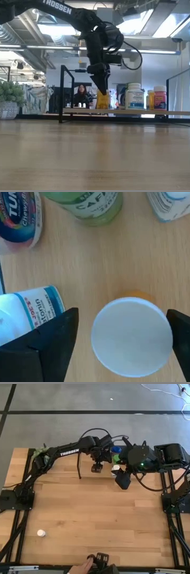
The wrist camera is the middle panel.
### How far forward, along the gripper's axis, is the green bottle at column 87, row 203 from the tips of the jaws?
2.1 centimeters.

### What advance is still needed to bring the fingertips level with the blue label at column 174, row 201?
2.0 centimeters.

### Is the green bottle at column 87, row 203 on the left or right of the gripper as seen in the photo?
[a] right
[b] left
b

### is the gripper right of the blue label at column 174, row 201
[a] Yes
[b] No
b

